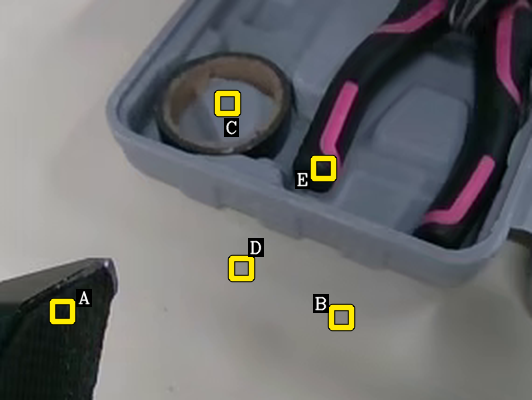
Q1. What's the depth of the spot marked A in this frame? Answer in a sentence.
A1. Along the camera's viewing axis, the spot marked A is 8.4 centimetres out.

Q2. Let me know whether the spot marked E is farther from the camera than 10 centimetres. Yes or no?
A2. Yes.

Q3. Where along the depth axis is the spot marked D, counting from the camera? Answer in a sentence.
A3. Relative to the camera, the spot marked D sits at a depth of 21.3 centimetres.

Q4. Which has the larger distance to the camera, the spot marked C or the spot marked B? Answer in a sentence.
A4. As for the spot marked C and the spot marked B, the farther away is the spot marked C.

